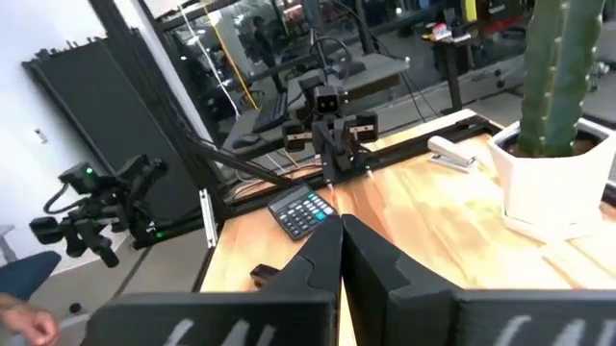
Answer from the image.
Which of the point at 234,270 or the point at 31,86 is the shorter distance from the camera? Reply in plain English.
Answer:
Depth-wise, of the point at 234,270 and the point at 31,86, the nearer is the point at 234,270.
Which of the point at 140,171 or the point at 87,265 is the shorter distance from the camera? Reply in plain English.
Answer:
Depth-wise, of the point at 140,171 and the point at 87,265, the nearer is the point at 140,171.
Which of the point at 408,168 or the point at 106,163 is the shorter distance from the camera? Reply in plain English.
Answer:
Depth-wise, of the point at 408,168 and the point at 106,163, the nearer is the point at 408,168.
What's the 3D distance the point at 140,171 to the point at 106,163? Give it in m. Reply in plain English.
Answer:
Straight-line distance, the point at 140,171 to the point at 106,163: 2.216 metres.
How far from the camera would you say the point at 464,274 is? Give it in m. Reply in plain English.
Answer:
The estimated depth of the point at 464,274 from the camera is 0.455 metres.
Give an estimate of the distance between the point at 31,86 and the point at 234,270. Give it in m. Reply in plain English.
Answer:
The distance from the point at 31,86 to the point at 234,270 is 3.046 metres.
